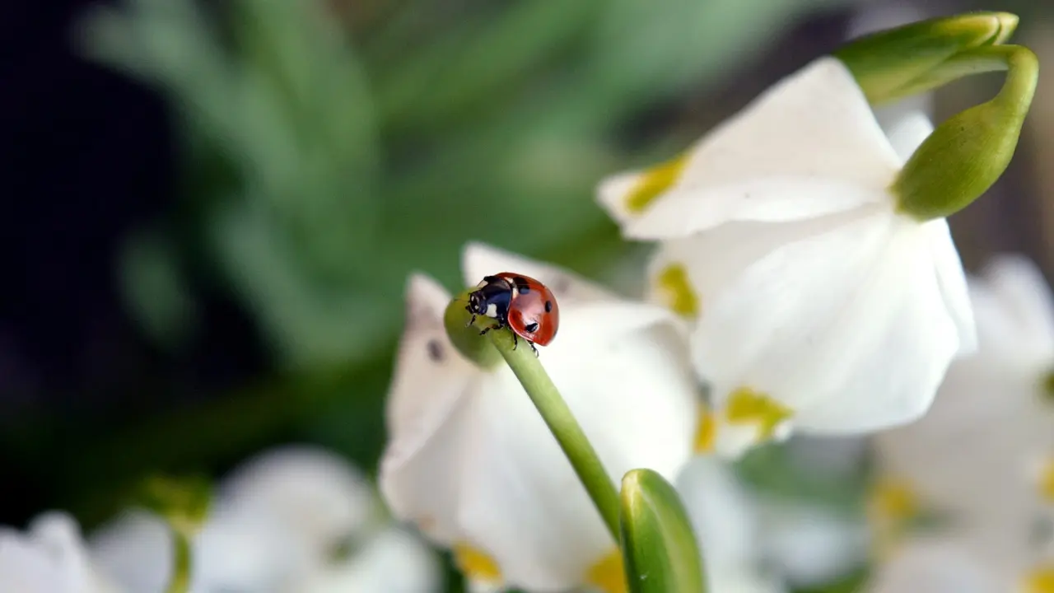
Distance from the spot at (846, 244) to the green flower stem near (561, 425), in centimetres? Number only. 2.5
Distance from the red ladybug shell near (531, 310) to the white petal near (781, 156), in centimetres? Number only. 2.3
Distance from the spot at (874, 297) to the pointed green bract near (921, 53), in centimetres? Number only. 1.7
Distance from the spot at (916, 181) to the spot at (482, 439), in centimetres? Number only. 3.5
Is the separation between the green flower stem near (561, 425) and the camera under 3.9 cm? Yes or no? No
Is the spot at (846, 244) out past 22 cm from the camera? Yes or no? No
